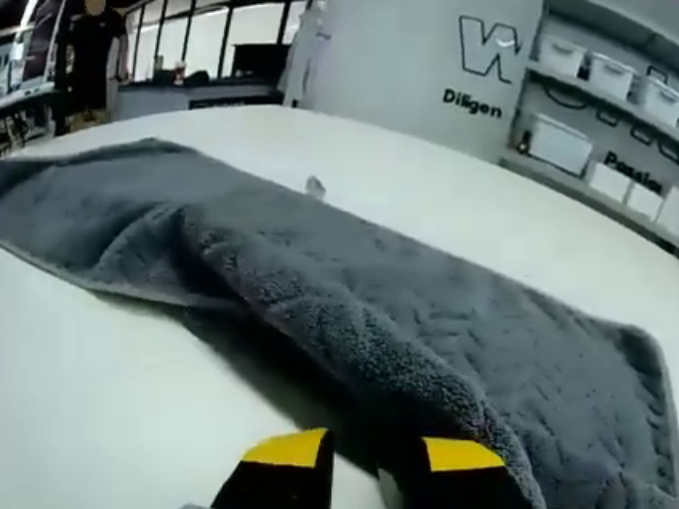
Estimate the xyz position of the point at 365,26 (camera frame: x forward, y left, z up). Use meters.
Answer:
(2.316, -0.178, 1.882)

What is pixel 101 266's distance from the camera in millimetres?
177

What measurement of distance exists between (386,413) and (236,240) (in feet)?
0.339

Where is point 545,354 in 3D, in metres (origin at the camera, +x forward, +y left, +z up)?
(0.177, -0.129, -0.061)

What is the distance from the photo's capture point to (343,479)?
11.0 centimetres

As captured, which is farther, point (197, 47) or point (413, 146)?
point (197, 47)

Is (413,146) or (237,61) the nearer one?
(413,146)

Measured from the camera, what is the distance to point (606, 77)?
1.290m

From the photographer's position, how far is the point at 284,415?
5.27 inches

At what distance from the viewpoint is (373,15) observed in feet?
7.386

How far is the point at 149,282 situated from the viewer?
17.4 centimetres

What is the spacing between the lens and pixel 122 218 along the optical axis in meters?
0.191

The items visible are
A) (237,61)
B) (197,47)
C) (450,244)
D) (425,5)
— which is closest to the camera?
(450,244)

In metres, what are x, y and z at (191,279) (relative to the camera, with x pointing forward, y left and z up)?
(0.173, 0.081, -0.012)

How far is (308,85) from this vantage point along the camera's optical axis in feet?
8.615

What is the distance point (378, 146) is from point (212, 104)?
2.018 m

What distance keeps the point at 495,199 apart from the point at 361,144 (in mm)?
296

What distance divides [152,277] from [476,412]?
17.7 cm

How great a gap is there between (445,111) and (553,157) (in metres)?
0.931

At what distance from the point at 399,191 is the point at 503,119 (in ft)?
7.347

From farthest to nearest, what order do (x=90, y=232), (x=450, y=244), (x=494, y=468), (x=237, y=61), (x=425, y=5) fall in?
(x=237, y=61)
(x=425, y=5)
(x=450, y=244)
(x=90, y=232)
(x=494, y=468)

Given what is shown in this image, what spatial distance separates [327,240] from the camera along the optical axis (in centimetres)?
26.3
